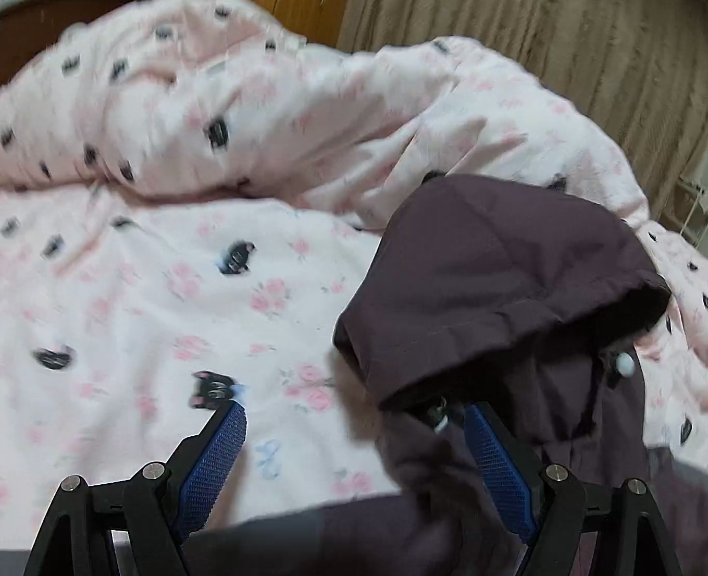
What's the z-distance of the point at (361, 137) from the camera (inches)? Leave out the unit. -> 10.6
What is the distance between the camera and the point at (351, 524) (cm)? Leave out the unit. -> 10.6
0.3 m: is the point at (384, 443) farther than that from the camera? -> nope
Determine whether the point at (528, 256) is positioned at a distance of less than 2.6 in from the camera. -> nope
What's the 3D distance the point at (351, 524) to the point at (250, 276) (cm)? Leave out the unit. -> 17.5
